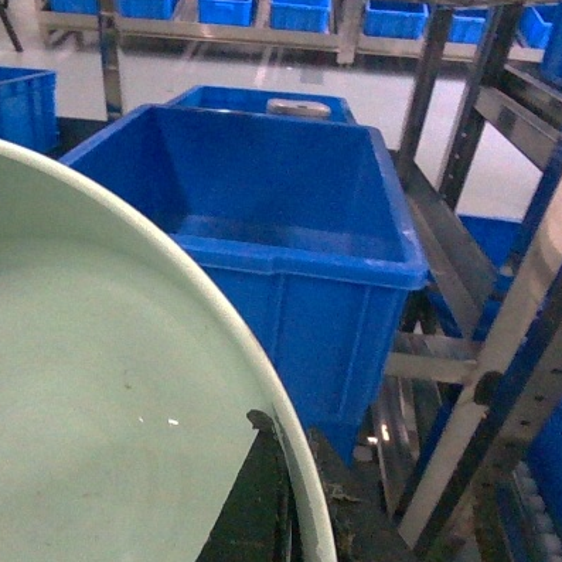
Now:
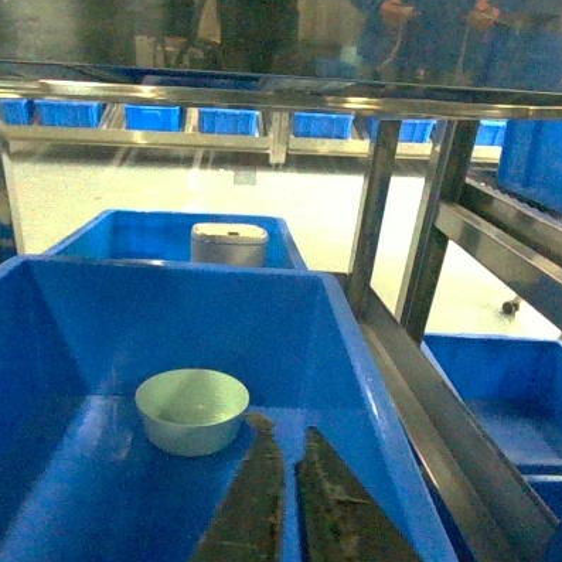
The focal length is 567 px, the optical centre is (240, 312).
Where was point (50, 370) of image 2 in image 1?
[163, 193]
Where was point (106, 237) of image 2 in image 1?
[197, 107]
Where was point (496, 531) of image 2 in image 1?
[474, 309]
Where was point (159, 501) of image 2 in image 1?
hidden
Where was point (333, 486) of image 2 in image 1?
on the gripper
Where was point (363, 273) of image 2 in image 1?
[409, 150]
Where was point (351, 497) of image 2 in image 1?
on the gripper
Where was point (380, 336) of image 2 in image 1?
[417, 200]
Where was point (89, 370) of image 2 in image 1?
[191, 195]
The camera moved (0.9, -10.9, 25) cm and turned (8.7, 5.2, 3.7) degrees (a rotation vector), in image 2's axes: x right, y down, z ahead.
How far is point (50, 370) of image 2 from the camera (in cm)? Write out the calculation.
Match in image 1: (163, 193)
Lens distortion: small
Without the rotation = (163, 193) rotated by (-8.7, -5.2, -3.7) degrees = (107, 286)
Parallax in y = 286 - 370 = -84 px
Pixels from centre = 286 - 312 = -26 px
Depth = (focal length × move down - pixels from centre × move ahead) / parallax = (567 × (-10.9) - (-26) × 25) / (-84) = (-6180.3 - (-650)) / (-84) = -5530.3 / (-84) = 65.8 cm
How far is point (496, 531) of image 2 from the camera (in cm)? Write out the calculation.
Match in image 1: (474, 309)
Lens distortion: small
Without the rotation = (474, 309) rotated by (-8.7, -5.2, -3.7) degrees = (420, 381)
Parallax in y = 381 - 531 = -150 px
Pixels from centre = 381 - 312 = 69 px
Depth = (focal length × move down - pixels from centre × move ahead) / parallax = (567 × (-10.9) - 69 × 25) / (-150) = (-6180.3 - 1725) / (-150) = -7905.3 / (-150) = 52.7 cm
